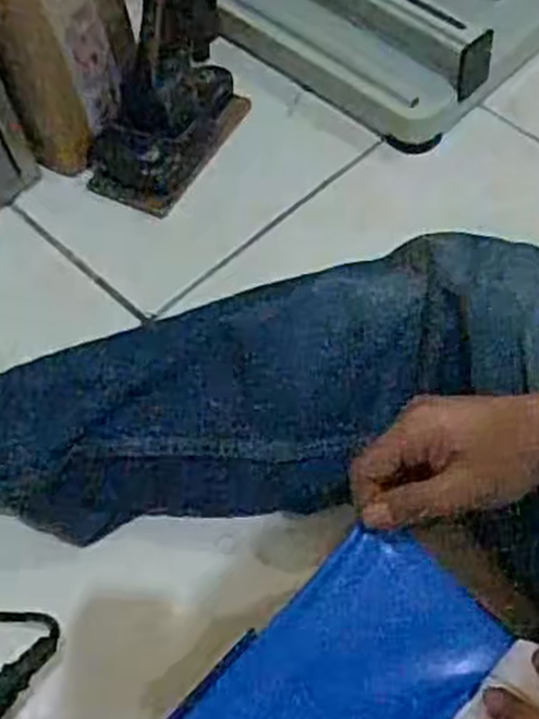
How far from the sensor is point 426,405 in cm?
45.8

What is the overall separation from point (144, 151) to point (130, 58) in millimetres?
83

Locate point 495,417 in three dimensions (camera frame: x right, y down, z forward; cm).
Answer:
(12.2, 3.1, 45.5)

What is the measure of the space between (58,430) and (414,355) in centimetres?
24.4

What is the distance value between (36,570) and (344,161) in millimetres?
451

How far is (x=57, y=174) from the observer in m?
0.826

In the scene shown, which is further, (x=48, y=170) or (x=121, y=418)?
(x=48, y=170)

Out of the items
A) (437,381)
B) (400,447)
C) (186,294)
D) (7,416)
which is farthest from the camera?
(186,294)

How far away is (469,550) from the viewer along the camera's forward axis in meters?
0.445

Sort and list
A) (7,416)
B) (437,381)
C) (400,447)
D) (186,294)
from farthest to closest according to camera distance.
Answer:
1. (186,294)
2. (7,416)
3. (437,381)
4. (400,447)

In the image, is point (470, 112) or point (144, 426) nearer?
point (144, 426)

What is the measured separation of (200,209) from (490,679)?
0.540m

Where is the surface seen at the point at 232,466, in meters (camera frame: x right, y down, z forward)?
(-0.022, 0.072, 0.607)

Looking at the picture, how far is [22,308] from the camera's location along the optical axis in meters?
0.754

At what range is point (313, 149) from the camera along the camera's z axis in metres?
0.845

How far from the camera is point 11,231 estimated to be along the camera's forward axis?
79.1cm

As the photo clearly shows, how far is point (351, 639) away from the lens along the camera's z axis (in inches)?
17.40

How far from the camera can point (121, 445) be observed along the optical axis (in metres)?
0.610

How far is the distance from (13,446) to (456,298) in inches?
12.36

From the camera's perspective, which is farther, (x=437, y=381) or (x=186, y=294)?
(x=186, y=294)

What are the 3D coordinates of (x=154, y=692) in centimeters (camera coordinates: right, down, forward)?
(-7.1, 21.6, 59.4)

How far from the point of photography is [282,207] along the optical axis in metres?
0.832

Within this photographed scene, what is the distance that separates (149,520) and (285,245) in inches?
11.27
